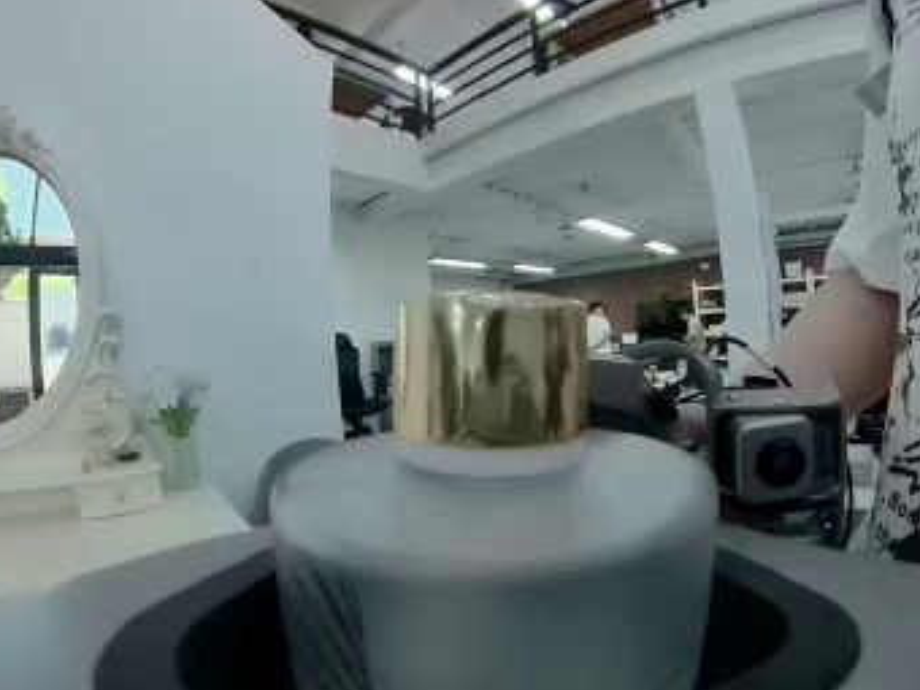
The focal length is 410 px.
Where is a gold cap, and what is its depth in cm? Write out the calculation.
Location: (488, 366)
Endpoints: (491, 293), (491, 447)
Span in the image = 447 - 293 = 154 px
Physical span: about 2.6 cm
Distance = focal length * physical span / span in the image = 410 * 2.6 / 154 = 6.9 cm
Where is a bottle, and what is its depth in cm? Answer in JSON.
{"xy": [496, 575], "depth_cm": 5.0}
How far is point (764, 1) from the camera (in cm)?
155.0
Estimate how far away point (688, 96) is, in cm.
199.7
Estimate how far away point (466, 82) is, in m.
3.32
